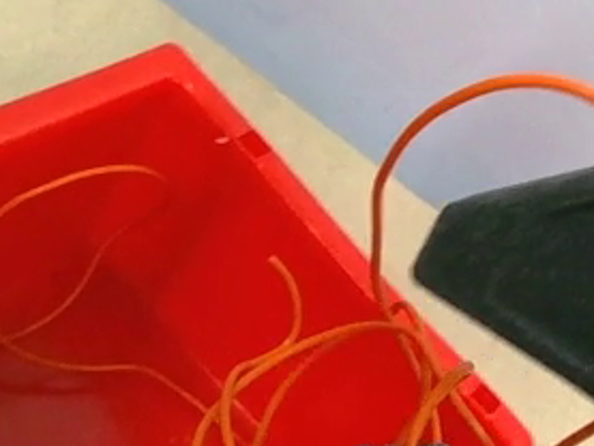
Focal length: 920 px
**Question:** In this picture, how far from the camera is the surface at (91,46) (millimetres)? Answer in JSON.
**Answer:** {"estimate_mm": 348}

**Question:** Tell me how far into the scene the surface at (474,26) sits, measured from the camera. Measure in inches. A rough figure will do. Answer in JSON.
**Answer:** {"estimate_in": 14}

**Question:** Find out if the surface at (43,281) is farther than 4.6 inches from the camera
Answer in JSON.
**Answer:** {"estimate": true}

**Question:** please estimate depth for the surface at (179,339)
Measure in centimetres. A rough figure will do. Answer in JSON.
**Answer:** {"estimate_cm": 29}

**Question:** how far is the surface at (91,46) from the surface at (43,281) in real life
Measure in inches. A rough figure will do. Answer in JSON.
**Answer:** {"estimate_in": 4}

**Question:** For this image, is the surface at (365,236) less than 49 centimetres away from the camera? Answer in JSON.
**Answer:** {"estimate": true}

